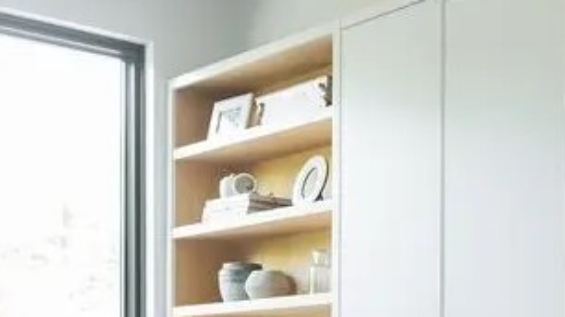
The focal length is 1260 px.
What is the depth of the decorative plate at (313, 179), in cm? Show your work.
Edges: (316, 154), (306, 204)
Real span ≈ 18.0 cm
Span in pixels = √((316 - 306)² + (204 - 154)²) = 51 px
Distance from the camera = focal length · real span / span in pixels = 1260 · 18.0 / 51 = 444.7 cm
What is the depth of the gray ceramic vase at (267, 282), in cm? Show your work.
Edges: (245, 286), (294, 281)
Real span ≈ 17.8 cm
Span in pixels = √((294 - 245)² + (286 - 281)²) = 49 px
Distance from the camera = focal length · real span / span in pixels = 1260 · 17.8 / 49 = 457.7 cm
